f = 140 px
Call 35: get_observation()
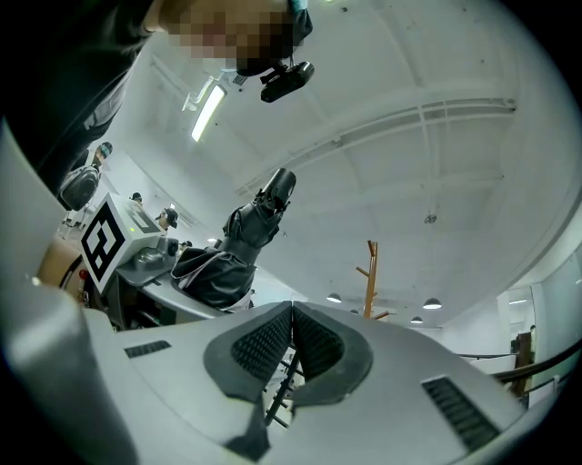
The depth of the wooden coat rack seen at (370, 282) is 0.58 m.
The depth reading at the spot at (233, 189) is 3.61 m.
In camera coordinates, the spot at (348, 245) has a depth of 3.94 m.
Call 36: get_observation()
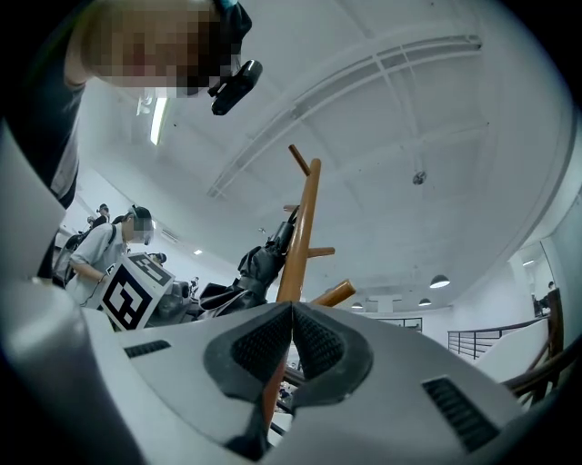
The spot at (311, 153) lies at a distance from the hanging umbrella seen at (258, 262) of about 2.43 m.
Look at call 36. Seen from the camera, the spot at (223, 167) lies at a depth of 2.53 m.
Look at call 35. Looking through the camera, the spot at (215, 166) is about 3.28 m away.
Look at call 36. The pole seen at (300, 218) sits 0.22 m from the camera.
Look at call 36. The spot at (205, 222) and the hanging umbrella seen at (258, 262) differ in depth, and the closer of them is the hanging umbrella seen at (258, 262).
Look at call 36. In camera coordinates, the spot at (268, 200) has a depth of 3.31 m.
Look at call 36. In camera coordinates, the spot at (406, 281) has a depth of 4.45 m.
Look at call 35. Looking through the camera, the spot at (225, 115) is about 1.99 m away.
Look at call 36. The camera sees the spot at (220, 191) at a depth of 3.13 m.
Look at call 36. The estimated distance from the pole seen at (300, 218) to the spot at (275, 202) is 3.22 m.
